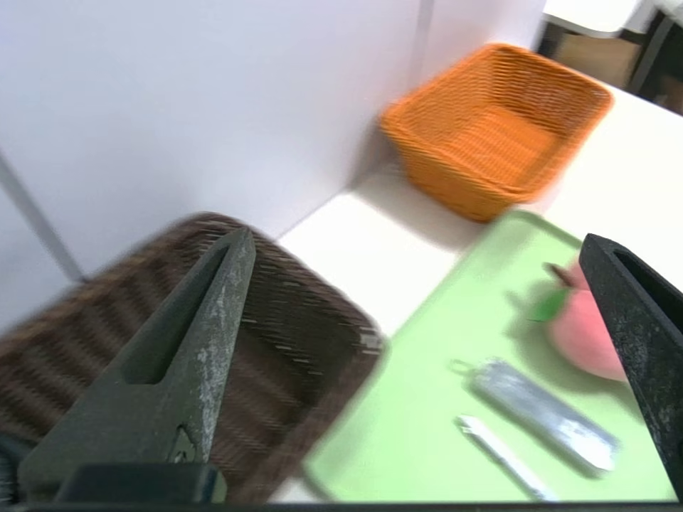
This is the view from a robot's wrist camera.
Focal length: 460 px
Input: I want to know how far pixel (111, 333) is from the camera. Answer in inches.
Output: Approx. 14.5 inches
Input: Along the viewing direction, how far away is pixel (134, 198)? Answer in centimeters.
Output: Approx. 34.2 centimeters
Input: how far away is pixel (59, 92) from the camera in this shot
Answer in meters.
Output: Approx. 0.266 meters
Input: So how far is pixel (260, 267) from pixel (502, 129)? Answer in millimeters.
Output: Approx. 442 millimeters
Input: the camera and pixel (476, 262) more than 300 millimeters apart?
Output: Yes
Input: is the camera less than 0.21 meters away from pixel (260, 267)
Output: No
